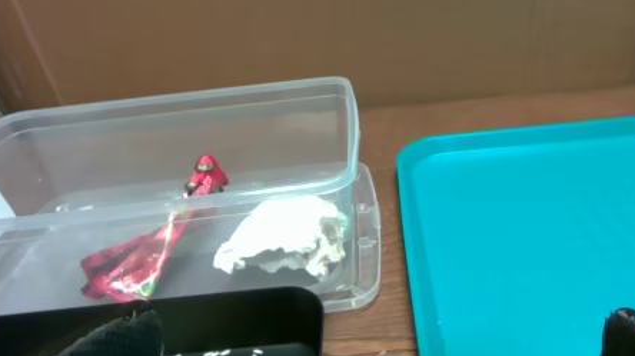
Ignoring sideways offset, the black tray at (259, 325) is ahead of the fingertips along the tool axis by 15 centimetres.
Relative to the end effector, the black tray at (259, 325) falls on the left.
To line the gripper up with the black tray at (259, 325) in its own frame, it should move 8 centimetres left and 15 centimetres down.
